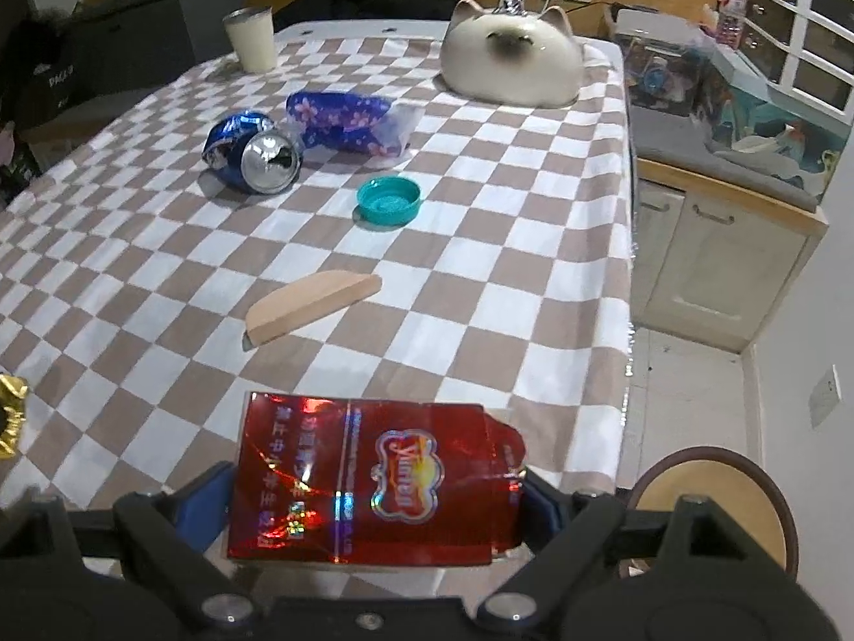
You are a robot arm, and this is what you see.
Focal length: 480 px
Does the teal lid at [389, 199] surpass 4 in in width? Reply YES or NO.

NO

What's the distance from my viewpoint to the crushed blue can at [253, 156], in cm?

The crushed blue can at [253, 156] lies at roughly 37.5 cm from the camera.

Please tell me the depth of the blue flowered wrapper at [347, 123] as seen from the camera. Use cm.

The range from the camera to the blue flowered wrapper at [347, 123] is 39.3 cm.

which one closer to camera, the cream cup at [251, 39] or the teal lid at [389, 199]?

Of the cream cup at [251, 39] and the teal lid at [389, 199], the lower depth value goes to the teal lid.

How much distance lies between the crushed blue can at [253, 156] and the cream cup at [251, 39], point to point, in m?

From the crushed blue can at [253, 156] to the cream cup at [251, 39] it is 0.390 m.

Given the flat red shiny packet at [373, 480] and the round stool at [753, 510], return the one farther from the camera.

Looking at the flat red shiny packet at [373, 480] and the round stool at [753, 510], the one further back is the round stool.

